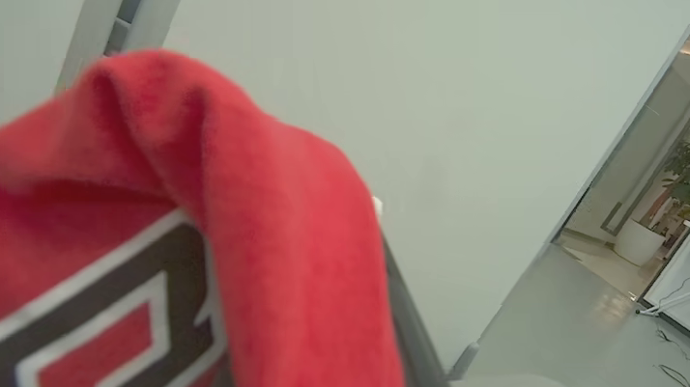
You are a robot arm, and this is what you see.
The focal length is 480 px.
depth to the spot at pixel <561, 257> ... 372.5 cm
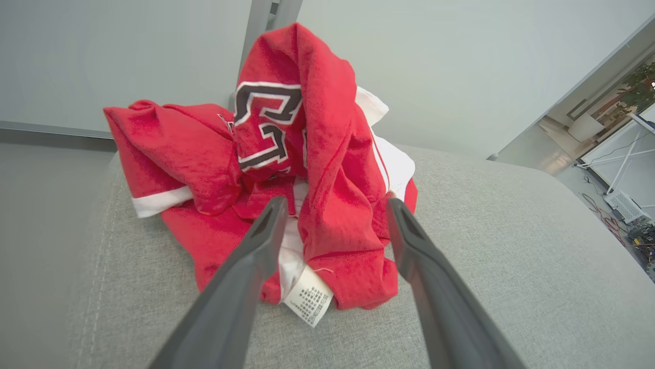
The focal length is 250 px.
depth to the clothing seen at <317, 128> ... 12.0 cm
